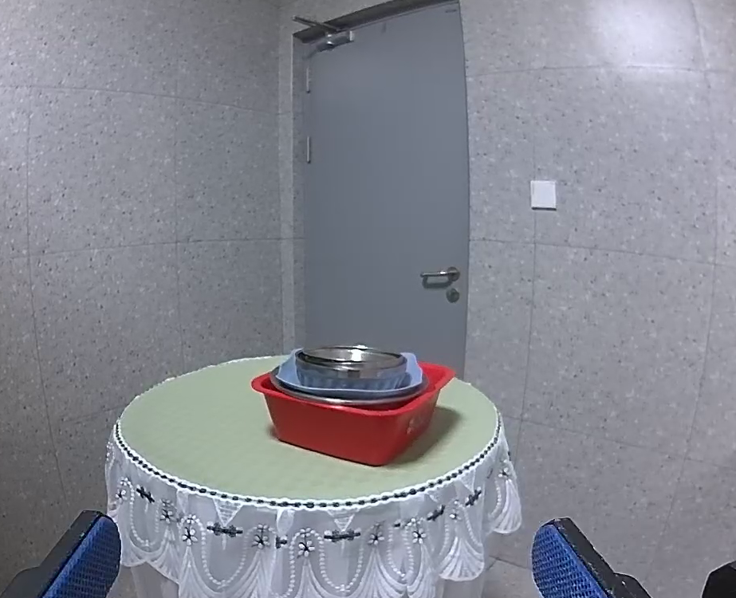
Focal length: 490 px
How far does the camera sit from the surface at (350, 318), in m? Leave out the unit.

2.265

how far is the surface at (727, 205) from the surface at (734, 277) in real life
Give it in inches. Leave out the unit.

8.8

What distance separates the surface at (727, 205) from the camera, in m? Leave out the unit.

1.243

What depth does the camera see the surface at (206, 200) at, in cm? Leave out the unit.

206.9

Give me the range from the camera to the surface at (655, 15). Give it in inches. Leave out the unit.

50.1

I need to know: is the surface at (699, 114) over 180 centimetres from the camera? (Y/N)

N

